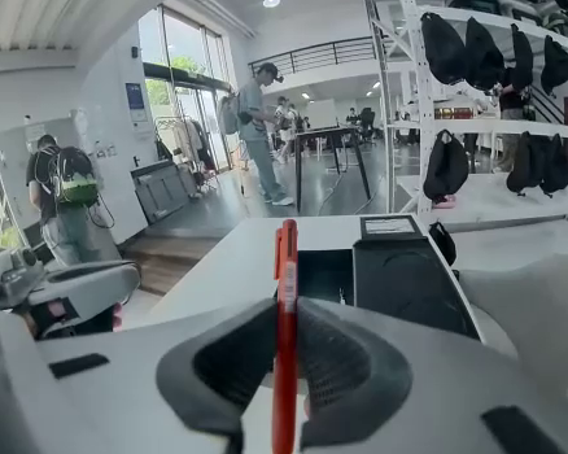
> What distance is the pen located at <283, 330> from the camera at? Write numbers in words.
Eleven centimetres.
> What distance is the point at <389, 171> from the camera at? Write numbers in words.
One hundred twelve centimetres.
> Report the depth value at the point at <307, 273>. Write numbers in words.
Forty centimetres.
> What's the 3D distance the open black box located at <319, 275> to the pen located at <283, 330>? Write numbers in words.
Thirty centimetres.
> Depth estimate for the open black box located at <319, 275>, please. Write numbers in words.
Thirty-nine centimetres.
